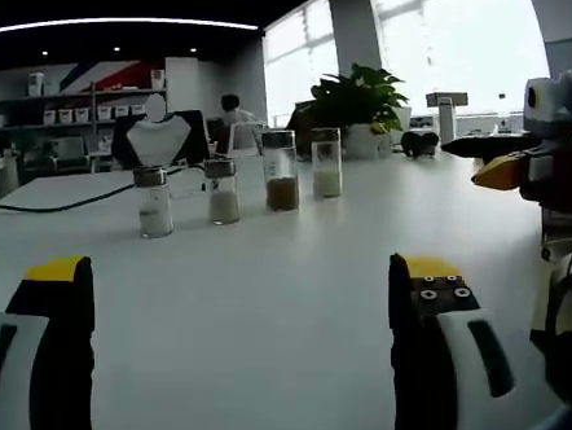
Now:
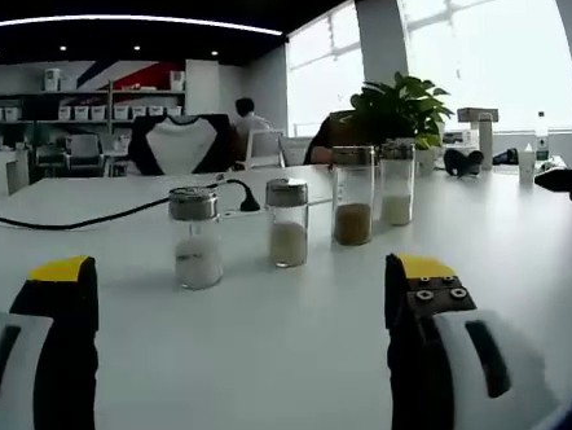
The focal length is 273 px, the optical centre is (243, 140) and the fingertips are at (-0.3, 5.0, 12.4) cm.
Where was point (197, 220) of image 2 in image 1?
[152, 186]
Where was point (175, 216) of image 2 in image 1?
[137, 185]
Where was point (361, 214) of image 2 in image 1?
[289, 185]
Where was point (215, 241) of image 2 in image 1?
[166, 202]
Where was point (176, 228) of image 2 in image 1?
[141, 195]
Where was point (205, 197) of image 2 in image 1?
[157, 170]
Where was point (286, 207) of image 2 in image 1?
[219, 178]
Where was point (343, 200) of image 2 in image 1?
[275, 174]
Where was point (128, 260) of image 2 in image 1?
[109, 225]
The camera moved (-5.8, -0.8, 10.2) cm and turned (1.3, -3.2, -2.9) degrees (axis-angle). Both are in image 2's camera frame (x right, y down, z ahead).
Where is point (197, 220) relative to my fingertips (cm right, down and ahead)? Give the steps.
In image 1: (152, 186)
Lens distortion: small
Corrected for the turn = (152, 186) rotated by (-1.3, 3.2, 2.9) degrees = (166, 187)
Shift in y = 187 - 220 = -33 px
Pixels from centre = 187 - 140 = 47 px
Depth = (focal length * move down - pixels from centre * move ahead) / shift = (273 * (-0.8) - 47 * 10.2) / (-33) = (-218.4 - 479.4) / (-33) = -697.8 / (-33) = 21.1 cm
Right of the camera ~ -3.7 cm
Down from the camera ~ 6.5 cm
Offset = (right, down, depth) - fingertips = (-3.7, 6.5, 21.1) - (-0.3, 5.0, 12.4) = (-3.4, 1.5, 8.7) cm
Is that point where the fingertips would close? no
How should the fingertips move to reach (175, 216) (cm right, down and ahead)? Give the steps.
In image 1: (137, 185)
Lens distortion: small
Corrected for the turn = (137, 185) rotated by (-1.3, 3.2, 2.9) degrees = (152, 185)
Shift in y = 185 - 216 = -31 px
Pixels from centre = 185 - 140 = 45 px
Depth = (focal length * move down - pixels from centre * move ahead) / shift = (273 * (-0.8) - 45 * 10.2) / (-31) = (-218.4 - 459) / (-31) = -677.4 / (-31) = 21.9 cm
Right of the camera ~ -5.7 cm
Down from the camera ~ 6.4 cm
Offset = (right, down, depth) - fingertips = (-5.7, 6.4, 21.9) - (-0.3, 5.0, 12.4) = (-5.4, 1.4, 9.5) cm
Is that point where the fingertips would close? no
